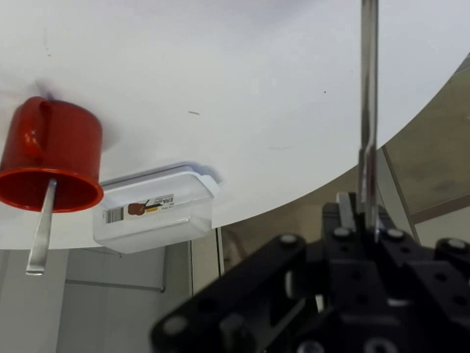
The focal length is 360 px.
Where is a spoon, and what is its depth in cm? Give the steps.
Pixel: (42, 230)
Opposite edges: (34, 275), (53, 179)
Size in the image = √((53 - 34)² + (275 - 179)²) = 98 px
True size ≈ 9.8 cm
Distance from the camera = focal length · true size / size in the image = 360 · 9.8 / 98 = 36.0 cm
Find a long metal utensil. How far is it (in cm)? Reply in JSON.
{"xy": [368, 98], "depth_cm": 14.1}
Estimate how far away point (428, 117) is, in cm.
169.3
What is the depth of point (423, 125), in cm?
173.6
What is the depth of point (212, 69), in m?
0.331
